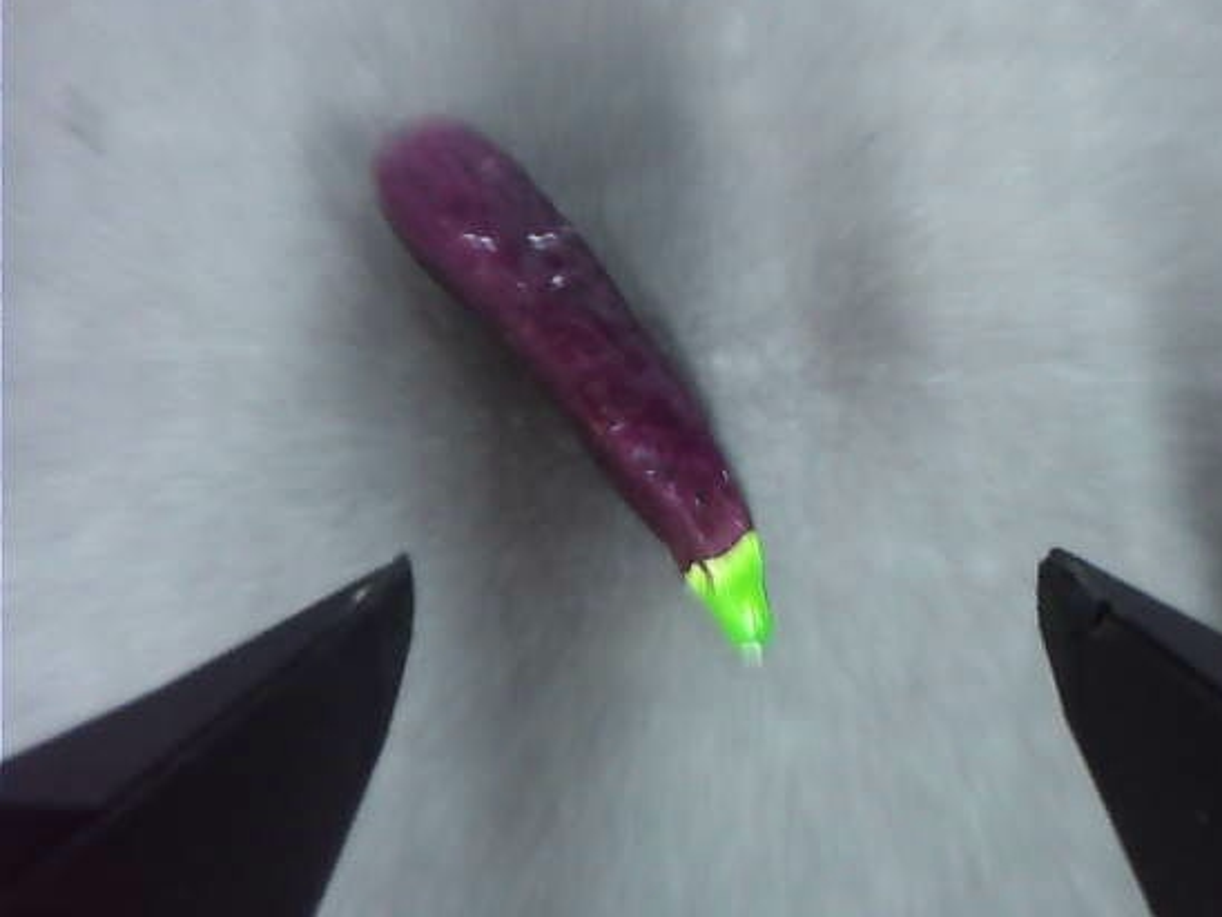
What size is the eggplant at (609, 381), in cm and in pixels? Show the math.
Physical size ≈ 16.5 cm
Edge pixels: (402, 131), (762, 566)
Size in the image = √((762 − 402)² + (566 − 131)²) = 565 px
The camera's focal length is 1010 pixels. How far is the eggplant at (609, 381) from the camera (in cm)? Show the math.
Distance = focal length × physical size ÷ size in the image = 1010 × 16.5 ÷ 565 = 29.5 cm
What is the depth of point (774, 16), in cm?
36.1
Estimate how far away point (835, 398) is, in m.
0.33
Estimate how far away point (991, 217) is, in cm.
35.4
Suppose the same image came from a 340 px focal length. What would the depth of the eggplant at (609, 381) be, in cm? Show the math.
Distance = focal length × physical size ÷ size in the image = 340 × 16.5 ÷ 565 = 9.9 cm
